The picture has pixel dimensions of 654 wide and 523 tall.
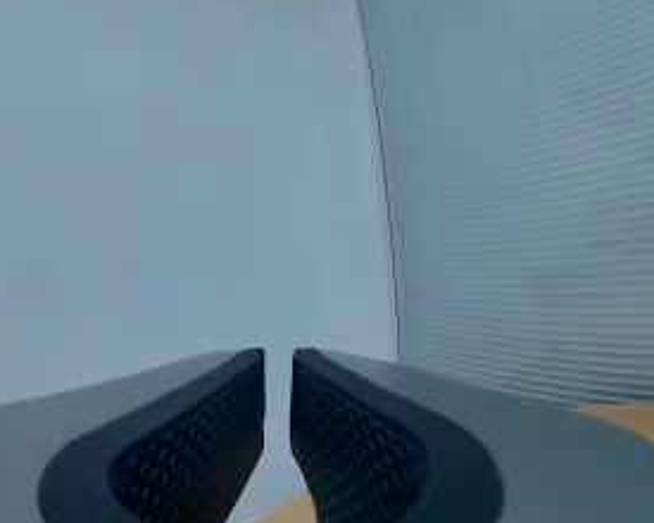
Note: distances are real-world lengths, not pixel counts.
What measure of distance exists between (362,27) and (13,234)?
1264 millimetres

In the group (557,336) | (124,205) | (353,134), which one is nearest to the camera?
(557,336)

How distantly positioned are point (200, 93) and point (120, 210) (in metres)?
0.44

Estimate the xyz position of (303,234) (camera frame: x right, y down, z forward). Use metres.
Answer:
(-0.079, -0.090, 1.213)

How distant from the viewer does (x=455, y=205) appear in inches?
37.33

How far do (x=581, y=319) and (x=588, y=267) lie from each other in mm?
117

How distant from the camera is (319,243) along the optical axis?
4.107 feet

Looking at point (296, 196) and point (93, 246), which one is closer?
point (93, 246)

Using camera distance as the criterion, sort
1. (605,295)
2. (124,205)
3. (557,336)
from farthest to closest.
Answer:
(124,205) > (557,336) > (605,295)

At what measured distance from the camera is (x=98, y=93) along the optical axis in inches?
32.13

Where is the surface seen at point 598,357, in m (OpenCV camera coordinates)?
(0.586, 0.237, 0.716)

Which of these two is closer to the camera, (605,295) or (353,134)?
(605,295)

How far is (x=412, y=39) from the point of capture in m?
0.95

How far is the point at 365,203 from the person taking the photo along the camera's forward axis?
117.5 centimetres

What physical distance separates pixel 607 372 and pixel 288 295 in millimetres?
884

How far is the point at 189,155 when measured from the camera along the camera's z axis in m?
0.98

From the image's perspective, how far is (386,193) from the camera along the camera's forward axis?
1125 millimetres

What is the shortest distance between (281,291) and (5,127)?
0.94 m

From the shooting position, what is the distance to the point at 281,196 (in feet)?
3.82

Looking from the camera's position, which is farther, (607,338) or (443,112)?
(443,112)

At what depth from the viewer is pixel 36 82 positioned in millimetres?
713

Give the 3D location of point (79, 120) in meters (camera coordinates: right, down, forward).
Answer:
(-0.678, -0.356, 0.794)

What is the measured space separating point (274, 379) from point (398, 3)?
4.206 ft
